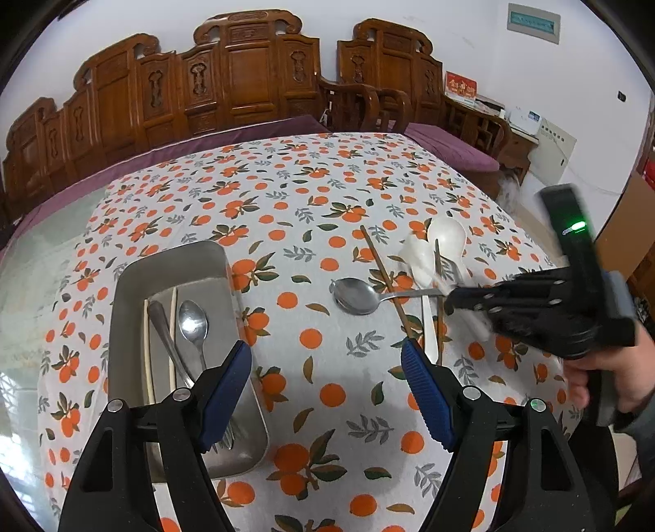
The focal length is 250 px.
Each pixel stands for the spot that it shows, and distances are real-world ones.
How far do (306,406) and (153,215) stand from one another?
38.2cm

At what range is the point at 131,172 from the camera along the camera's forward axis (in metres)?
0.713

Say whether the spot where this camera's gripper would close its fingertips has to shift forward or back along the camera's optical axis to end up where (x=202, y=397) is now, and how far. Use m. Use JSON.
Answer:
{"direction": "back", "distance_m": 0.057}

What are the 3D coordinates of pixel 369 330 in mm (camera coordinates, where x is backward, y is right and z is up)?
(-238, 41, -50)

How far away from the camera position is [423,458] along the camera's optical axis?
0.518 ft

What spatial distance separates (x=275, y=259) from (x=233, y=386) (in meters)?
0.212

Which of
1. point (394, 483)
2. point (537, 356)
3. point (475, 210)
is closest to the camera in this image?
point (394, 483)

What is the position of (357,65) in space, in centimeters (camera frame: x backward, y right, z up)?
(-97.2, 16.4, 112.7)

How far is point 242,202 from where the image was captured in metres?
0.365

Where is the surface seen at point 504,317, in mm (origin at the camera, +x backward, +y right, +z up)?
(-147, 127, -28)

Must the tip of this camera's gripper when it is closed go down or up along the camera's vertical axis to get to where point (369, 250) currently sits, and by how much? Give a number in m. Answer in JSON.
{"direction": "up", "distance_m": 0.069}

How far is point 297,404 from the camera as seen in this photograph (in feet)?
0.617

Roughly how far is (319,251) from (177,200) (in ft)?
0.919

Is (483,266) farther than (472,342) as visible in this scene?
Yes

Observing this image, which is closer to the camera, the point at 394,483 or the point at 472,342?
the point at 394,483

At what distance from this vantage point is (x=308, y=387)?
0.199 meters

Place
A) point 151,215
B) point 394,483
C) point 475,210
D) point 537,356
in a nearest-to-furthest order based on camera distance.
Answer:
1. point 394,483
2. point 537,356
3. point 151,215
4. point 475,210

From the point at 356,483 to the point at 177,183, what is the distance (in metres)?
0.538

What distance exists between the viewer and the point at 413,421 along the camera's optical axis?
0.592 ft

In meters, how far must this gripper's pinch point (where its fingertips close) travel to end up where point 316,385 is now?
0.090

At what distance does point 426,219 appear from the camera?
364 millimetres

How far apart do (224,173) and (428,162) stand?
0.463 m

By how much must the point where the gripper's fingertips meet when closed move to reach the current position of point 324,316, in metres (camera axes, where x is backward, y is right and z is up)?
(-0.115, -0.002, -0.002)

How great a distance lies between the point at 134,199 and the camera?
37.8 cm

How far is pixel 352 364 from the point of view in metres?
0.215

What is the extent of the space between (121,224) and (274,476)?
0.444 m

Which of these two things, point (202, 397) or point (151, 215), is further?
point (151, 215)
